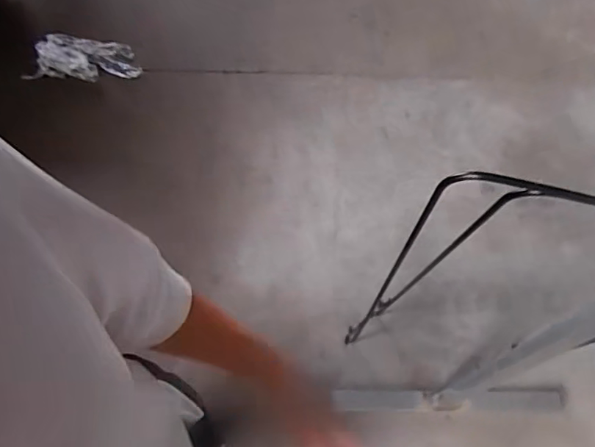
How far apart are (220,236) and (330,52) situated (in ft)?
2.686

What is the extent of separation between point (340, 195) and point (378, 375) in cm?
56.3

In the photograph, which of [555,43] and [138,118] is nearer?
[138,118]

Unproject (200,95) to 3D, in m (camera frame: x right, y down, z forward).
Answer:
(-0.328, -0.433, 1.800)

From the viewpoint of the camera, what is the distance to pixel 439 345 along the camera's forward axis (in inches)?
57.09

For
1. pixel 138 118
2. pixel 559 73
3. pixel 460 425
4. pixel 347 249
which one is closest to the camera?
pixel 460 425

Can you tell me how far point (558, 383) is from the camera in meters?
1.458

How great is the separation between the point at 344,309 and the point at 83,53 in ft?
3.907

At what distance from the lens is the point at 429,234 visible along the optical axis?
1546 millimetres

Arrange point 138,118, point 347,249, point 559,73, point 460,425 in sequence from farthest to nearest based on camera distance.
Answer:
point 559,73 → point 138,118 → point 347,249 → point 460,425

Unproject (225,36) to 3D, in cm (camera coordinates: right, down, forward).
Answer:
(-26.2, -68.5, 194.1)

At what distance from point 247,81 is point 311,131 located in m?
0.296

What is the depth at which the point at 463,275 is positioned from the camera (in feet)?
5.172

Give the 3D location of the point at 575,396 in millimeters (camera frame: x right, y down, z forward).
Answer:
(754, 469, 1437)

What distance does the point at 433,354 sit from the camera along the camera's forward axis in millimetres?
1447

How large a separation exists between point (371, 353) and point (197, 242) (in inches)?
23.44

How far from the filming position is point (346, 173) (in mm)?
1719

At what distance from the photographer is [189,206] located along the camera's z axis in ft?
5.398

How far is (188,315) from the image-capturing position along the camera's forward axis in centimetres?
47.7

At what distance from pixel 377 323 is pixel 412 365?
0.146 meters

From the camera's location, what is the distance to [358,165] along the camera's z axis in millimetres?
1727

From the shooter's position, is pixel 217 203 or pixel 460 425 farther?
pixel 217 203

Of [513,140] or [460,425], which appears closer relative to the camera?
[460,425]
